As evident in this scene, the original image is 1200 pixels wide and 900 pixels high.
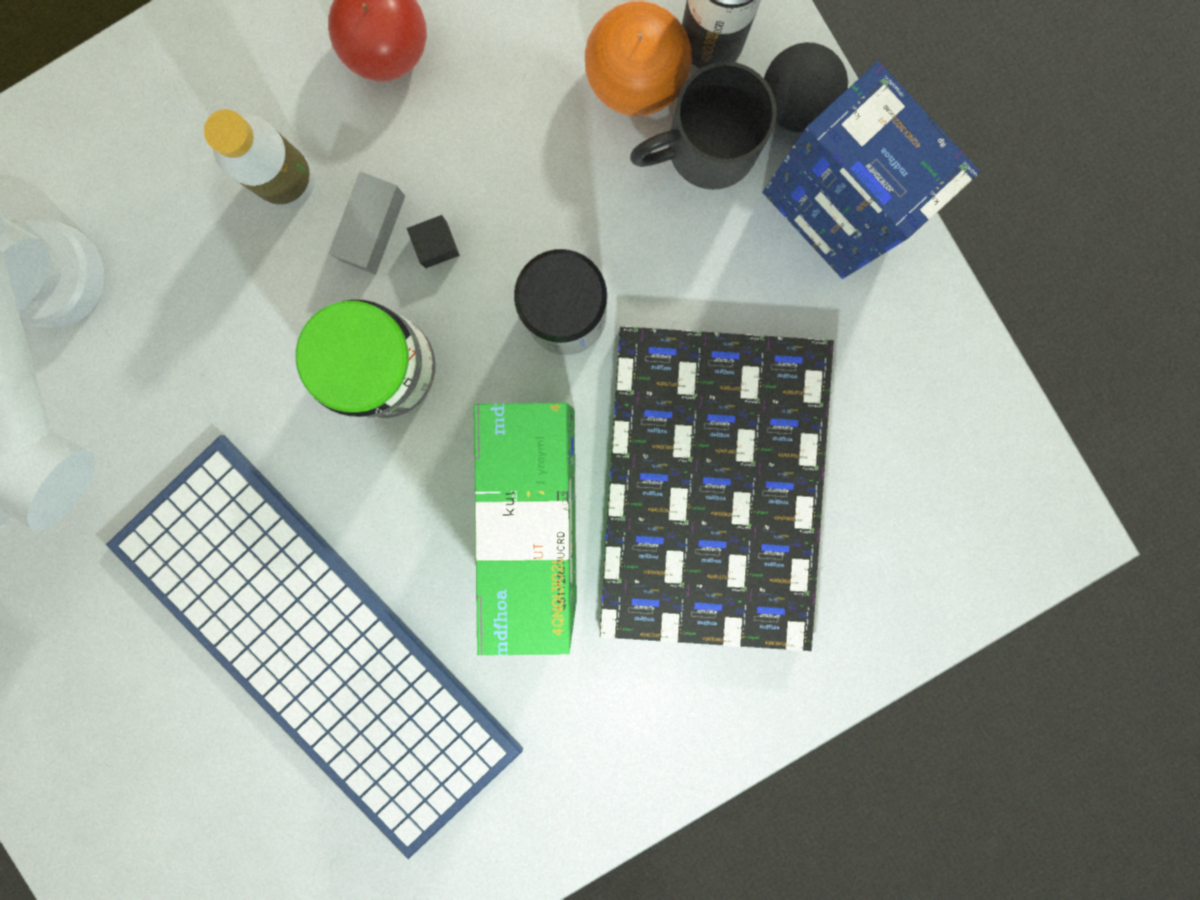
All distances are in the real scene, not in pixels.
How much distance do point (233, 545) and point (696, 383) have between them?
0.397 m

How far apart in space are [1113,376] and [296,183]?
122.6cm

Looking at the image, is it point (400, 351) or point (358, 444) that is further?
point (358, 444)

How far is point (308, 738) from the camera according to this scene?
2.608ft

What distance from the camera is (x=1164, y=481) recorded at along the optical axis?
4.798 ft

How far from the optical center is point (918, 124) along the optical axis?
0.628m

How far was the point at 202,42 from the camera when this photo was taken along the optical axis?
80.0 centimetres

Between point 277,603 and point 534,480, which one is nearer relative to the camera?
point 534,480

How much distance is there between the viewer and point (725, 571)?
0.781 m

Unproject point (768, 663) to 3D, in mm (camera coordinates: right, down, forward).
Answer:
(140, 177, 811)

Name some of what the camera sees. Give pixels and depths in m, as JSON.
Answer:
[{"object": "bottle", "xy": [259, 158], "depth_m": 0.700}, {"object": "keyboard", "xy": [315, 646], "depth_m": 0.796}]

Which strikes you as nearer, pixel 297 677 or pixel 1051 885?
pixel 297 677

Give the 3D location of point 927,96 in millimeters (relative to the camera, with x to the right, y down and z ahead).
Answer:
(487, -525, 1450)

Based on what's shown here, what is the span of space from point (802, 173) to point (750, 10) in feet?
0.396

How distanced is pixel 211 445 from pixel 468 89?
0.359 meters

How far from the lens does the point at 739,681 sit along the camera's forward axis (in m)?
0.811

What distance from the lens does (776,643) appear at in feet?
2.568

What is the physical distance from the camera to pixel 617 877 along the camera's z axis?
4.841 ft
